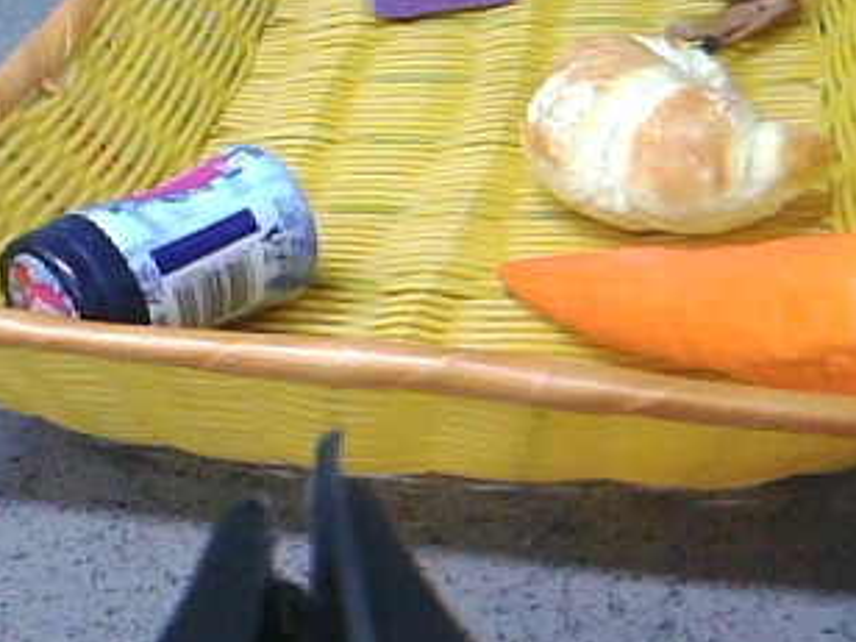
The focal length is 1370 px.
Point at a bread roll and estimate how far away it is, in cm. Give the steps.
Position in the image: (648, 137)
Edge pixels: (558, 71), (763, 219)
Size in the image = √((763 − 558)² + (219 − 71)²) = 253 px
Actual size ≈ 7.5 cm
Depth = focal length × actual size / size in the image = 1370 × 7.5 / 253 = 40.6 cm
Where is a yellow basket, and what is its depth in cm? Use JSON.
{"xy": [215, 31], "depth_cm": 54.3}
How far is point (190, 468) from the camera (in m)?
0.368
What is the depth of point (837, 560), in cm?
32.2
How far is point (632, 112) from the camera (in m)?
0.410
